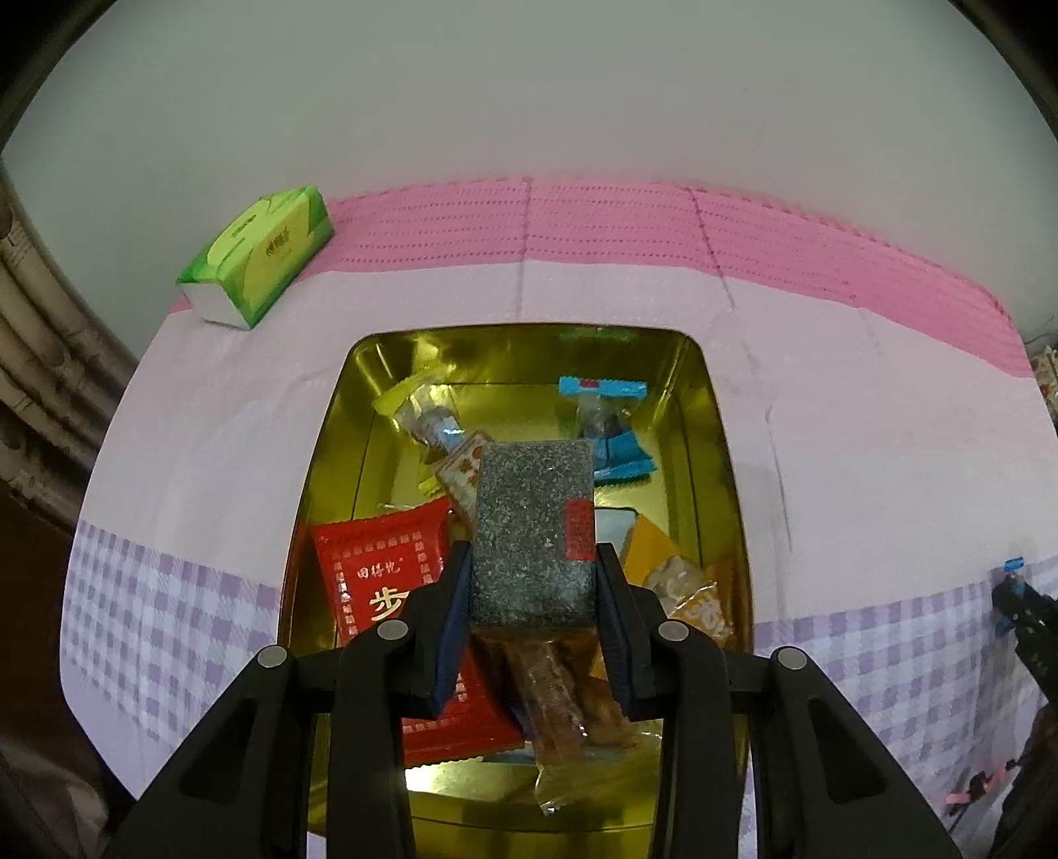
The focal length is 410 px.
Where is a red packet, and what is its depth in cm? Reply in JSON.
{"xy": [372, 561], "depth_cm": 15.1}
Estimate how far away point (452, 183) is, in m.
0.358
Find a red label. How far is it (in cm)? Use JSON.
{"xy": [578, 508], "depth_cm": 11.4}
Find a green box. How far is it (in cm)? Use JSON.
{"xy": [240, 273], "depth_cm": 24.6}
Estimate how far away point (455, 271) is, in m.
0.289
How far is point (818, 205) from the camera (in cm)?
30.9
